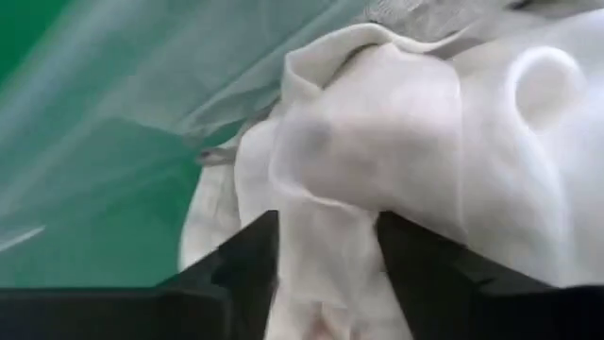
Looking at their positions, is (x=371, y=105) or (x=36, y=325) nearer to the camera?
(x=36, y=325)

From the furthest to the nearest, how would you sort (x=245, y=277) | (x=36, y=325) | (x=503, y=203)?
(x=503, y=203) > (x=245, y=277) > (x=36, y=325)

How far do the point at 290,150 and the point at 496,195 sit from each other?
0.07 m

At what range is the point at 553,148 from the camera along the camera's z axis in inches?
3.88

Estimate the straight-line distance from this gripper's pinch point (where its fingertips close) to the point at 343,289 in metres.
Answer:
0.03

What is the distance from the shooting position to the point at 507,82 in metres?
0.10

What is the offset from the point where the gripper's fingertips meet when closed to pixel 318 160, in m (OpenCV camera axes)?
(-0.006, -0.023, 0.001)

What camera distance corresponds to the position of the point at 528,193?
0.09 meters

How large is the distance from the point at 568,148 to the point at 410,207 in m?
0.05

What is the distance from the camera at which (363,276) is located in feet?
0.35

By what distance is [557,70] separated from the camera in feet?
0.33

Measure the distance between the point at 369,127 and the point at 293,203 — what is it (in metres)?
0.04

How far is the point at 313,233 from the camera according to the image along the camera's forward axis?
0.374 feet

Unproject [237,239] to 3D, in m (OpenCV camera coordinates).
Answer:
(-0.018, 0.018, 0.081)

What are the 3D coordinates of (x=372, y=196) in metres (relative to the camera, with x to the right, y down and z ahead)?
(0.023, 0.009, 0.108)

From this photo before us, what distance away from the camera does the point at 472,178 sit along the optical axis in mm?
94

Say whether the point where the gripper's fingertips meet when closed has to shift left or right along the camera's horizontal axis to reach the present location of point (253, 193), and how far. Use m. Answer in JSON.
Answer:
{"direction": "left", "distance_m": 0.034}

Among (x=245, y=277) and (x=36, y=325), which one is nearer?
(x=36, y=325)

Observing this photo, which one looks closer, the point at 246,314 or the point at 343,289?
the point at 246,314

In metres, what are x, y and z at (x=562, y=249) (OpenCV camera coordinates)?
(0.077, 0.024, 0.092)

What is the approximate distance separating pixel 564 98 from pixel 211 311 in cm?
12.3

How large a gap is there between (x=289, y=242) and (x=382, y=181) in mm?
42

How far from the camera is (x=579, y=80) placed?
99 mm

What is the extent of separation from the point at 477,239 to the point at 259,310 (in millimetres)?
70

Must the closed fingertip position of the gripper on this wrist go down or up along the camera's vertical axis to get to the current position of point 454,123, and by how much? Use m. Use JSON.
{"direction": "up", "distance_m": 0.034}

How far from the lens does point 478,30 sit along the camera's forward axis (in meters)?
0.12

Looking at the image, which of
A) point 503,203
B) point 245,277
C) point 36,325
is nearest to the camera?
point 36,325
